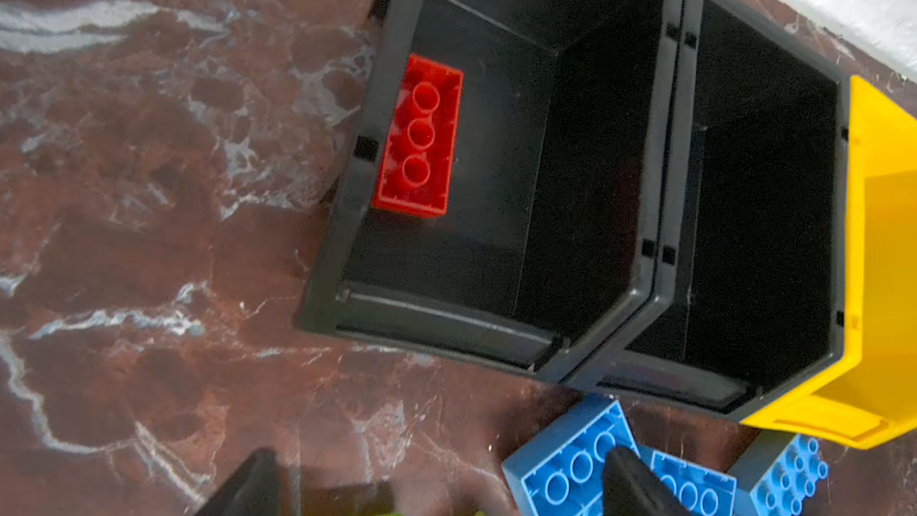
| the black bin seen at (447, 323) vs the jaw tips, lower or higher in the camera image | higher |
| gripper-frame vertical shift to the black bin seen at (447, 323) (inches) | down by 1 |
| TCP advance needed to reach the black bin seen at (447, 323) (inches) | 3 |
